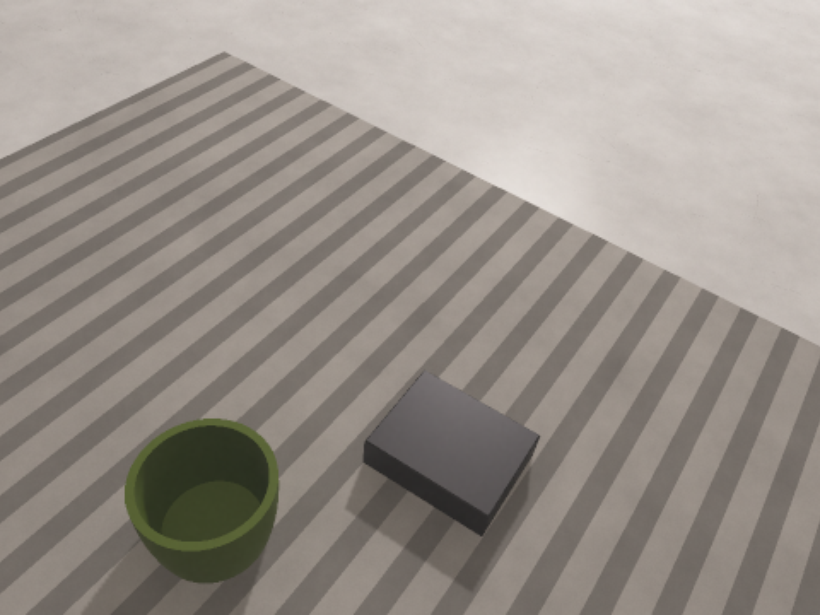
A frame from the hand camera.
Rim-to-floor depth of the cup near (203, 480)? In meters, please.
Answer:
0.042 m
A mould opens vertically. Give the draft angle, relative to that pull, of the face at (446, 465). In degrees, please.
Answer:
90°
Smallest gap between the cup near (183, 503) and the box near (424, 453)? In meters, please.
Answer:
0.048 m
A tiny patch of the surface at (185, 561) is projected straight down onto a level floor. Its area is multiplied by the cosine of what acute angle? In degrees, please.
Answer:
87°
